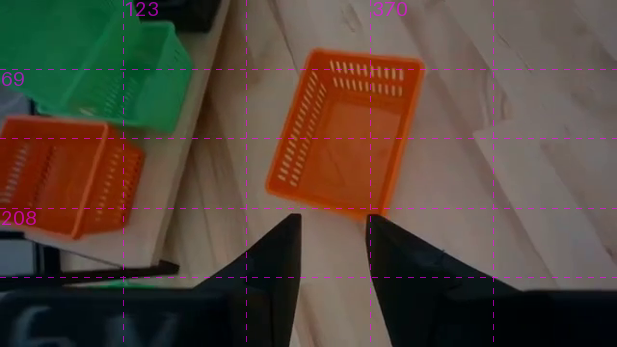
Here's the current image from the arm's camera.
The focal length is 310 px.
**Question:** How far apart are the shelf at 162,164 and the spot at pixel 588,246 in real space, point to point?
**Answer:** 413 millimeters

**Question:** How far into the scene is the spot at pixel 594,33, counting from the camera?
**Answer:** 298 millimeters

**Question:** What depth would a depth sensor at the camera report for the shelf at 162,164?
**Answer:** 344 millimeters

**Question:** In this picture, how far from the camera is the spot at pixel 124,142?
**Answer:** 316 millimeters

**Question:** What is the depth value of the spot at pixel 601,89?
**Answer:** 285 millimeters

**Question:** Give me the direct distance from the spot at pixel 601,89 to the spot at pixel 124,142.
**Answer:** 461 millimeters

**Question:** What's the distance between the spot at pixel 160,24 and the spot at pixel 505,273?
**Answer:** 402 millimeters

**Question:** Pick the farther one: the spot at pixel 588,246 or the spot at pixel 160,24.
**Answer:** the spot at pixel 160,24

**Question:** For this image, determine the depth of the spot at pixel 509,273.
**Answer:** 270 millimeters

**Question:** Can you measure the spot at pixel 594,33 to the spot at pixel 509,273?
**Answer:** 245 millimeters

